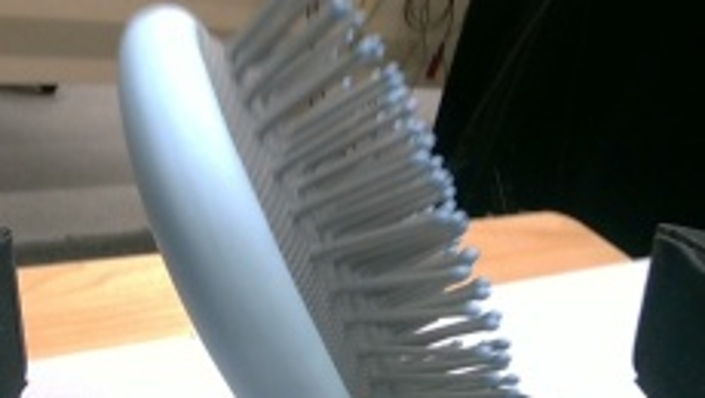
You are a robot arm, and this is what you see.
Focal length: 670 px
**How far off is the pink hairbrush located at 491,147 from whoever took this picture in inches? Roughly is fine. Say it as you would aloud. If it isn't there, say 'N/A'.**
N/A

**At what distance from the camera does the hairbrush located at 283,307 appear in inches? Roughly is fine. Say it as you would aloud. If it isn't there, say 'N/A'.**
three inches

